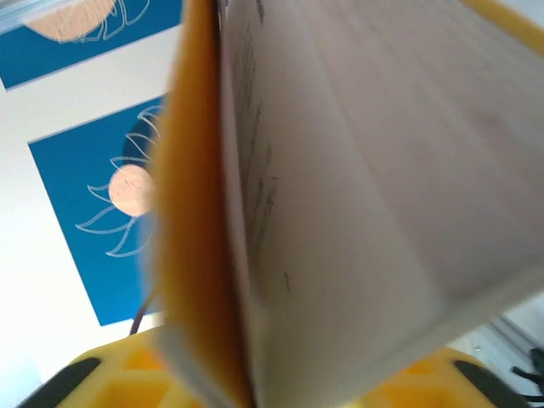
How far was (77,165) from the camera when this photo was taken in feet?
2.162

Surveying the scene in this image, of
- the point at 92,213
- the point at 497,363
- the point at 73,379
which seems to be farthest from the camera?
the point at 92,213

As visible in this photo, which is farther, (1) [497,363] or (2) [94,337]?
(2) [94,337]

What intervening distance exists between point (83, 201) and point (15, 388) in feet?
1.580

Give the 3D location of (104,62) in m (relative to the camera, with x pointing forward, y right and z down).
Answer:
(0.623, -0.312, -0.265)

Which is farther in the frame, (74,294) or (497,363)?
(74,294)

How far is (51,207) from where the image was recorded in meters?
0.676

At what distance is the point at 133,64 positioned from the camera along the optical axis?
0.620m

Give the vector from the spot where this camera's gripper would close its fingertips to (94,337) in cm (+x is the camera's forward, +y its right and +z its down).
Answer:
(62.1, -38.0, 25.7)

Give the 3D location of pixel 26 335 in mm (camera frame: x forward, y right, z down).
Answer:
(732, -538, 295)

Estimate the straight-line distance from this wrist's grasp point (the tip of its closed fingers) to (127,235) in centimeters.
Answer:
65.0

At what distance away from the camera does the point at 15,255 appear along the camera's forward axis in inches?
27.60

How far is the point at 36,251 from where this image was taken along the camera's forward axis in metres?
0.695

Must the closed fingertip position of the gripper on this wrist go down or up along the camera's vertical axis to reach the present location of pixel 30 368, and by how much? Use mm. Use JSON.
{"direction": "down", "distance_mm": 340}

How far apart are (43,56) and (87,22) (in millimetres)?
110

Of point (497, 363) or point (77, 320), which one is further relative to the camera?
point (77, 320)

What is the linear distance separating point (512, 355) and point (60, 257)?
831 mm

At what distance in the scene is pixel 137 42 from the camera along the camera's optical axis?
614mm

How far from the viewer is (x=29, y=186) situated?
0.673 meters

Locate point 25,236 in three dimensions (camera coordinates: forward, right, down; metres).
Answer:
(0.692, -0.512, 0.072)

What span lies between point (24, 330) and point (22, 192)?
0.311 m

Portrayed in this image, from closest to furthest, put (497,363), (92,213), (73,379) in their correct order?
(73,379), (497,363), (92,213)

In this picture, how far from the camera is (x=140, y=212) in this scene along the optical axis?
2.177 ft

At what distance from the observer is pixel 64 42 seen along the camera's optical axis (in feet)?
2.038

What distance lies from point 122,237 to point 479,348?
2.366 ft

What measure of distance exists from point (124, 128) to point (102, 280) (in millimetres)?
320

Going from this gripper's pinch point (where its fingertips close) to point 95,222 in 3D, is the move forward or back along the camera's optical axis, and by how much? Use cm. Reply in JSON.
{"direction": "forward", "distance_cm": 58.2}
